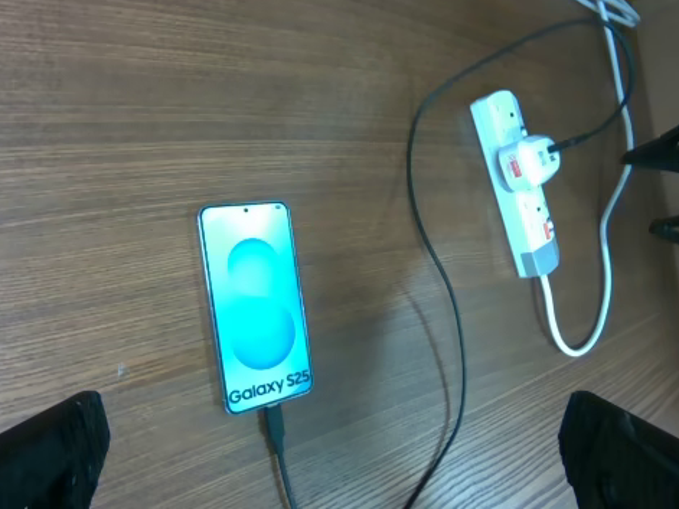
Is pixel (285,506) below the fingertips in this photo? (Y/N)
Y

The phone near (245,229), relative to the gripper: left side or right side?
left

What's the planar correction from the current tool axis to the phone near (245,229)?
left 66 millimetres, down 62 millimetres

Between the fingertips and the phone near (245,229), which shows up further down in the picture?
the fingertips

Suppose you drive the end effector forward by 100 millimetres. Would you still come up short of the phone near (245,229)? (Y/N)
Y

